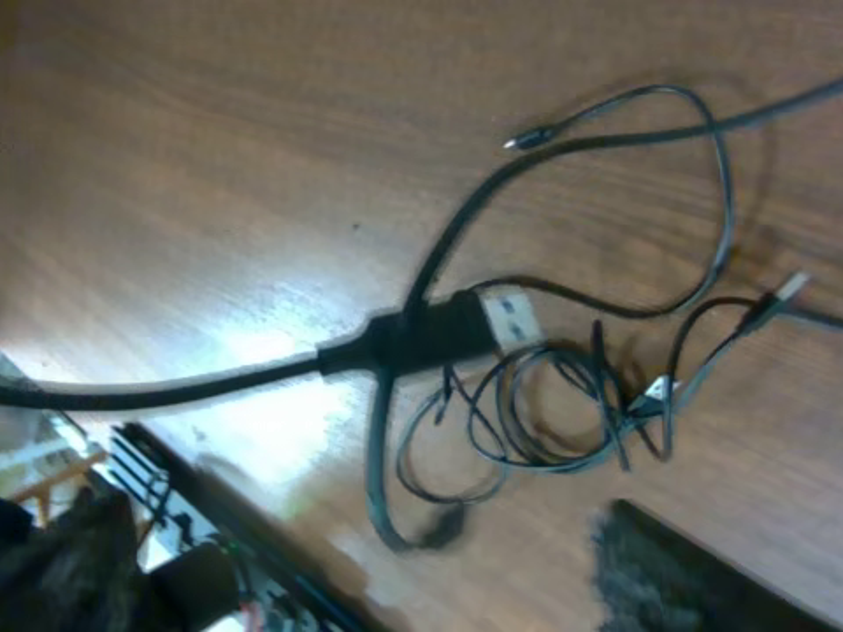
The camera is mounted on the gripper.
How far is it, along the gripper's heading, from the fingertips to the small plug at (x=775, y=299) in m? approximately 0.160 m
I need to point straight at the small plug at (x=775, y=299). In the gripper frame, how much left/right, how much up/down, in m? right 0.176 m, down 0.026 m
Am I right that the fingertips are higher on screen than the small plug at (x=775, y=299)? no
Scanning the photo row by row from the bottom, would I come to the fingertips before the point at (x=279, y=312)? yes
